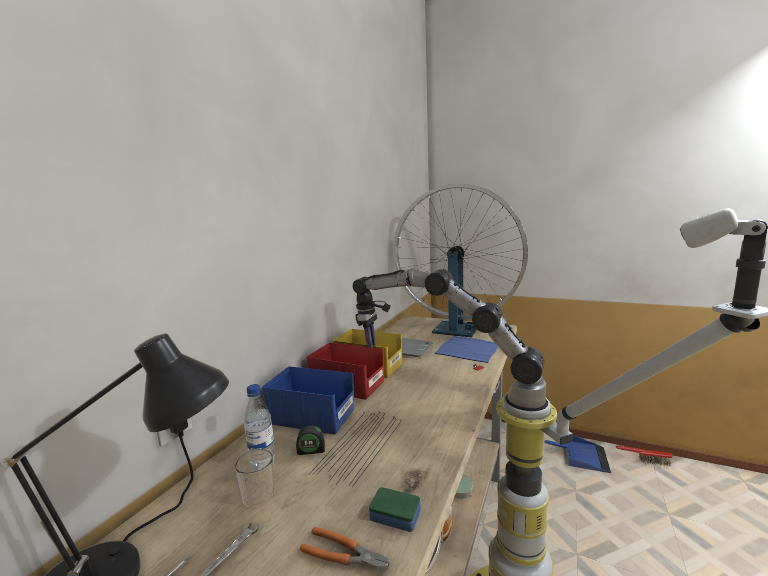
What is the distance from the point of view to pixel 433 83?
7.700 feet

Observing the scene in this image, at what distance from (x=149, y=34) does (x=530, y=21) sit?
6.611 feet

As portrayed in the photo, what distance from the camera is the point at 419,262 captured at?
241.6 cm

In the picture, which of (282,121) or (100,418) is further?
(282,121)

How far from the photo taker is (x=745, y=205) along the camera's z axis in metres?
1.851

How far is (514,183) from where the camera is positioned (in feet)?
7.459

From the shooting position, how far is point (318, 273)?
142.8 centimetres

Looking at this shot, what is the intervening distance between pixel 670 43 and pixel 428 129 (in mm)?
1261

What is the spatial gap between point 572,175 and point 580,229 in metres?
0.308

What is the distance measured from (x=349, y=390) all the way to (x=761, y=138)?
7.264ft

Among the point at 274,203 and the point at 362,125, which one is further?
the point at 362,125

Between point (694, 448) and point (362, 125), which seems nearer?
point (362, 125)

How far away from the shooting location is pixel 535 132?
2168mm

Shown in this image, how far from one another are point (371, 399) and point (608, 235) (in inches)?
66.62

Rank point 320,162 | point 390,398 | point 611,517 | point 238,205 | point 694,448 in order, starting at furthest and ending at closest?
point 694,448 → point 611,517 → point 320,162 → point 390,398 → point 238,205

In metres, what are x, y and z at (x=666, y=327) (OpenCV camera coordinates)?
(1.566, 0.219, 2.102)

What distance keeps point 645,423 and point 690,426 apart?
0.213 m

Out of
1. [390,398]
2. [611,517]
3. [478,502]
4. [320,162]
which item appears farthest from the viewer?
[611,517]

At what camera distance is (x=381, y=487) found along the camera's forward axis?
2.728 feet

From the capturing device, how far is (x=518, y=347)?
1.129m

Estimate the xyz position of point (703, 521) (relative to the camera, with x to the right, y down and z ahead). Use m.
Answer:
(1.493, 1.091, 1.772)

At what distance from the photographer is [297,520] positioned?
2.606 feet

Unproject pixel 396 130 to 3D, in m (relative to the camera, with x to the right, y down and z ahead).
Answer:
(0.066, -0.828, 1.994)
